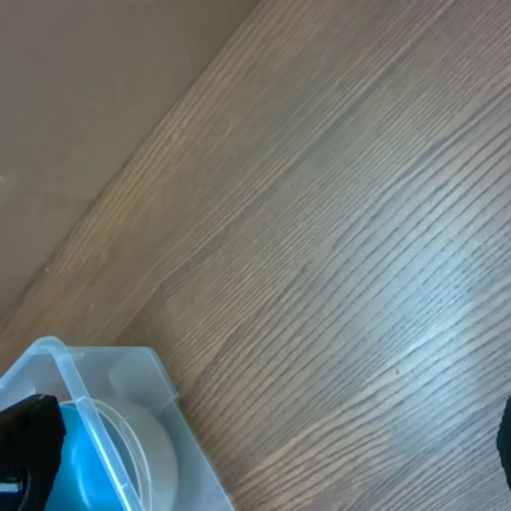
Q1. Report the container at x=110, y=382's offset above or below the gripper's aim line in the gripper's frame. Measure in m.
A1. down 0.256 m

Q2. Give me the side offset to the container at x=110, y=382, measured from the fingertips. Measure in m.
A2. left 0.177 m

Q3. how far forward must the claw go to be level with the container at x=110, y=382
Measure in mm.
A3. 314 mm

